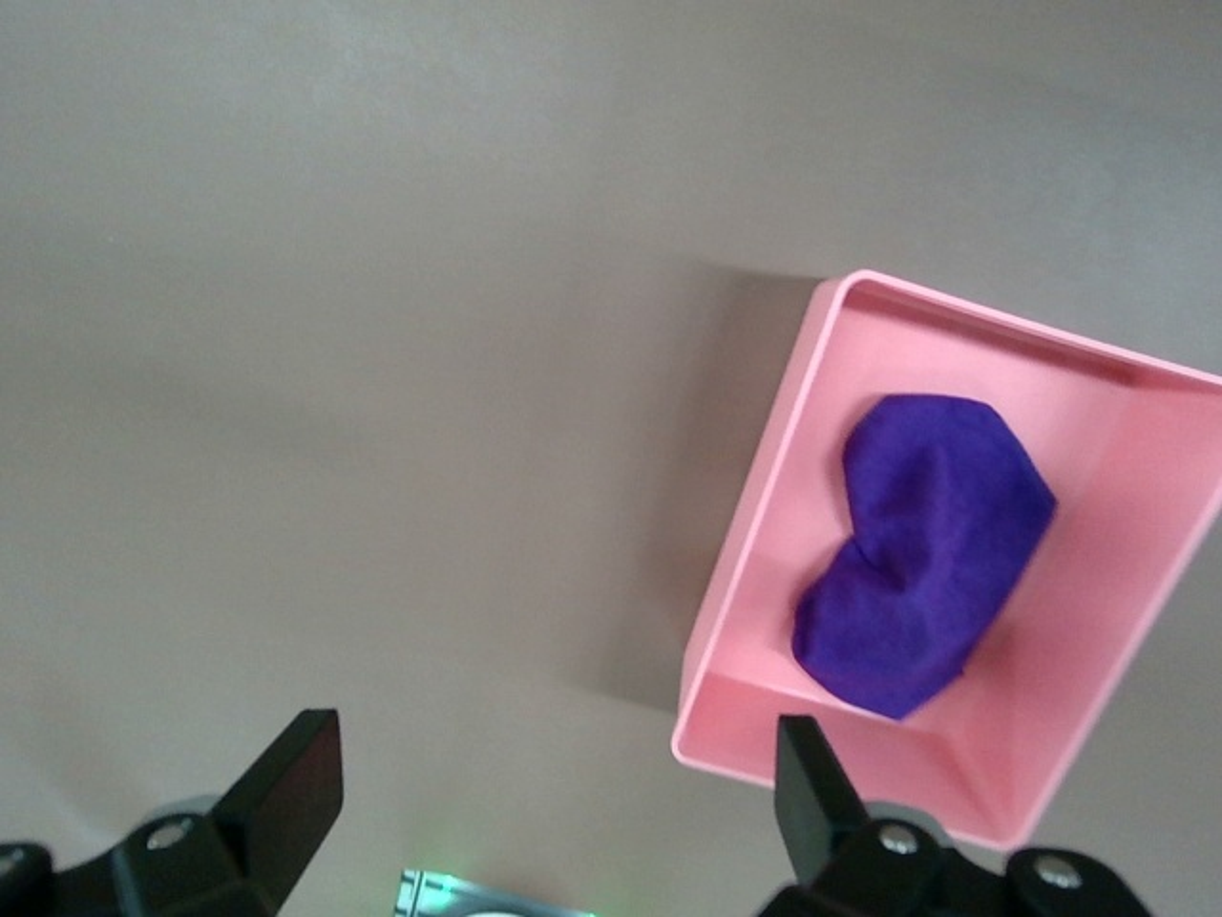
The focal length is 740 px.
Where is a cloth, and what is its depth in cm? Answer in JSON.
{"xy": [951, 507], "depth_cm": 48.8}
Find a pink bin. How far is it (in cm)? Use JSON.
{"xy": [1117, 425], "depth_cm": 48.6}
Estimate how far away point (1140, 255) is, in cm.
45.6
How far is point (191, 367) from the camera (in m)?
0.51
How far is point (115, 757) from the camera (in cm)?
62.3
